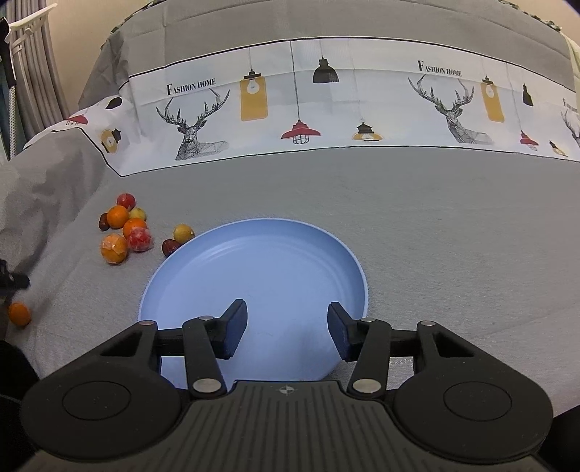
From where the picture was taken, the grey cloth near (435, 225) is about 0.30 meters away.
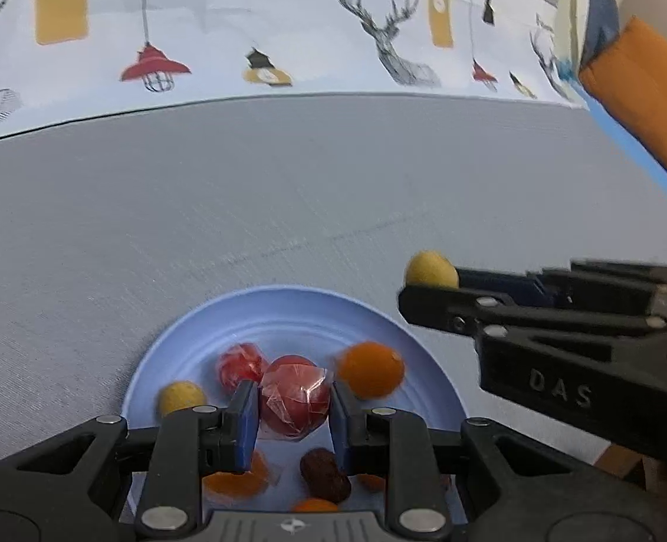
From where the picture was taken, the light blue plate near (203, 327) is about 0.24 meters away.
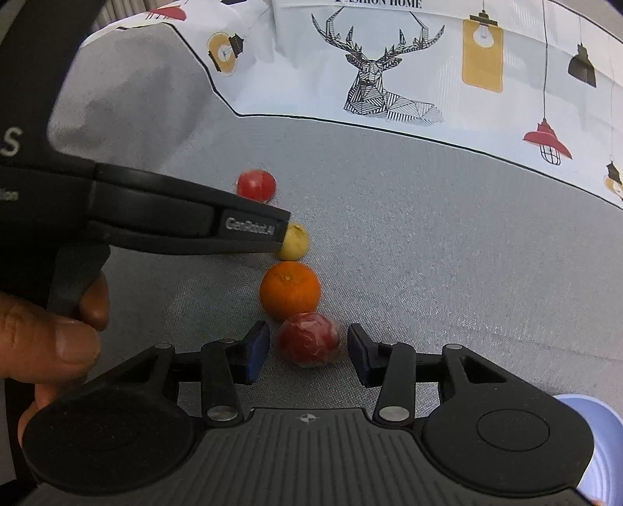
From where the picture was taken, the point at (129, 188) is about 0.06 meters away.
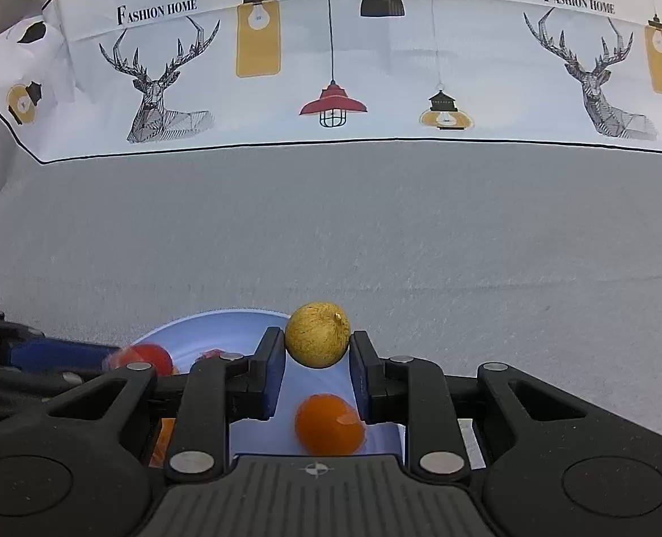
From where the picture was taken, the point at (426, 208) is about 0.38 meters away.
